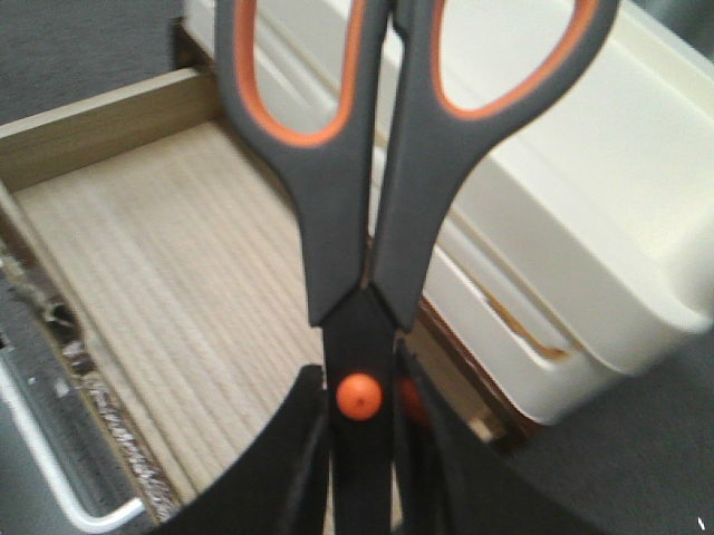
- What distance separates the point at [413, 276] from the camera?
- I'd say 11.0 cm.
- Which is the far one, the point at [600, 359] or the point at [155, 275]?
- The point at [155, 275] is further.
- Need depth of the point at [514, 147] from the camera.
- I'd say 23.6 cm.
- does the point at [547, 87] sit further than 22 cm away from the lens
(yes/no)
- No
